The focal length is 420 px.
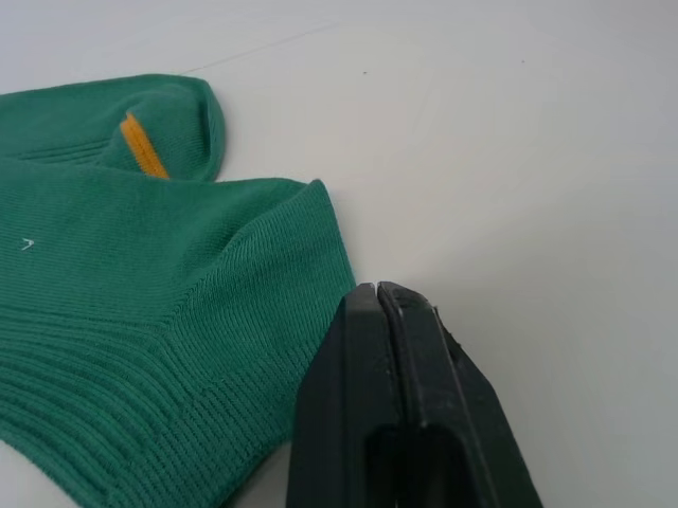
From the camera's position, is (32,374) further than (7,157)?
No

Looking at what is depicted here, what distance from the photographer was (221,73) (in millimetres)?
215

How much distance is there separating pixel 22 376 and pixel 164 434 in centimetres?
4.2

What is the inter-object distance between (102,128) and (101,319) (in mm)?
85

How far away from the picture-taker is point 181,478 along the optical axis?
78mm

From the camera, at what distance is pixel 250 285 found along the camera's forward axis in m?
0.11

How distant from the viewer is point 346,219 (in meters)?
0.14

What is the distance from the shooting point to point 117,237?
4.81 inches

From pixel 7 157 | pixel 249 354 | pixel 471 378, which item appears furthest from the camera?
pixel 7 157

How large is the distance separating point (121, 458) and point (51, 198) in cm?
9.1

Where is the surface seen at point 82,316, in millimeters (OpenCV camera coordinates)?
(-66, 16, 106)

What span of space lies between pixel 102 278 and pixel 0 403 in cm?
3.6

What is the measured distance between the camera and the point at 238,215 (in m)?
0.12

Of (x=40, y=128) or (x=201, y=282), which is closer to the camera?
(x=201, y=282)

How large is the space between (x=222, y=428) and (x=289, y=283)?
38 mm

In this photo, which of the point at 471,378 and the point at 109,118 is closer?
the point at 471,378

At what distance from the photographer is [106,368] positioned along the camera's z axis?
0.10 meters

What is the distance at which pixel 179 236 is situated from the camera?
121 mm

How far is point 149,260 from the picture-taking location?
116 millimetres

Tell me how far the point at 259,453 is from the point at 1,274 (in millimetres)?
92

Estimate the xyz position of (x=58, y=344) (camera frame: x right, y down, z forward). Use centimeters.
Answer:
(-6.9, 2.2, 10.1)

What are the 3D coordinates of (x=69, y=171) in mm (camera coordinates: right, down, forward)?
(-90, -27, 137)

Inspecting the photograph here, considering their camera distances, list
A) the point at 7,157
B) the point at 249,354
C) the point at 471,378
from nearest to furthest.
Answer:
the point at 471,378
the point at 249,354
the point at 7,157
